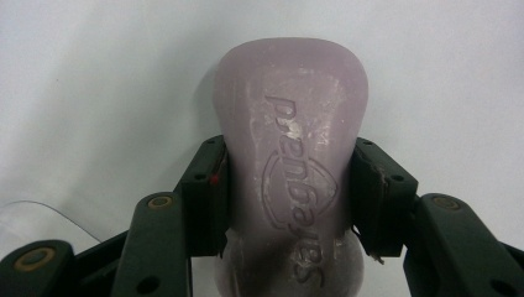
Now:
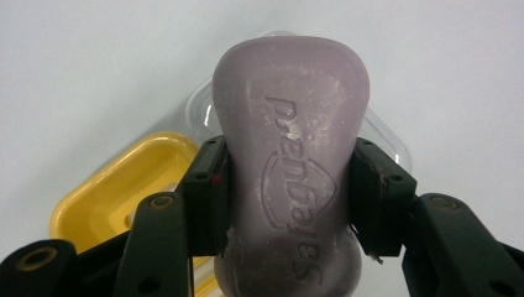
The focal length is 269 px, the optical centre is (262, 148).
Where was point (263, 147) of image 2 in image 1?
moved
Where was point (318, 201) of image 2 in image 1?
moved
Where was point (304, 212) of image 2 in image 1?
moved
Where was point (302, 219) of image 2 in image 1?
moved
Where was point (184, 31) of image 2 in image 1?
out of view
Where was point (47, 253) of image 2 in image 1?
on the gripper
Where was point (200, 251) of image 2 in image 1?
on the gripper
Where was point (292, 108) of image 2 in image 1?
moved
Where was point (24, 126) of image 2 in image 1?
out of view
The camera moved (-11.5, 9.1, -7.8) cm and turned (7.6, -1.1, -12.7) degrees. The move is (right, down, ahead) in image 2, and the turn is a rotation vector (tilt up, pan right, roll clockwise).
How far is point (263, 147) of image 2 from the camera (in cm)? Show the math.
Same point in image 1: it moved, so can't triangulate
Depth ≈ 7.1 cm
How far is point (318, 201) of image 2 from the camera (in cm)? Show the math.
Same point in image 1: it moved, so can't triangulate
Depth ≈ 7.1 cm
